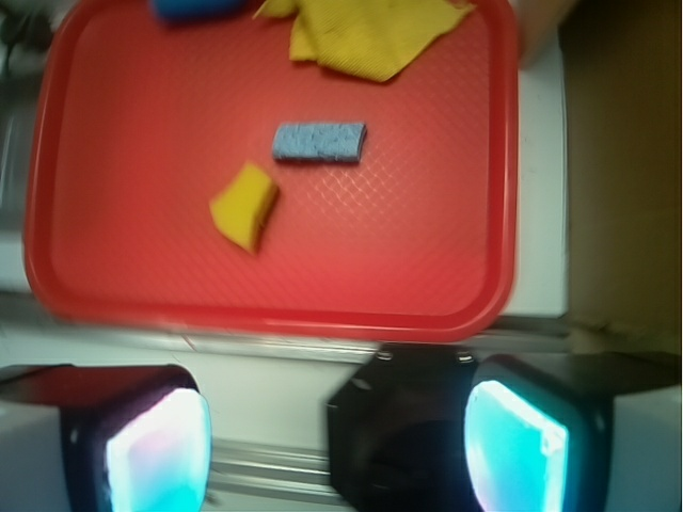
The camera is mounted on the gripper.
Measure the spot at [208, 101] to the yellow sponge located at [247, 206], straight line. -> 10.4 cm.
Report the depth value at the spot at [152, 242]. -> 29.8 cm.
How far back from the lens is the spot at [286, 137]? -> 27.6 cm.
The yellow sponge located at [247, 206] is how far from the camera? -> 27.7 cm.
From the camera, how far is the spot at [52, 272]? -> 30.6 cm.
How far away does the spot at [280, 38] sit from the point where this was shot? -> 29.1 cm.
How far off is the spot at [21, 145] from whoever took this picture? -> 32.1 cm.
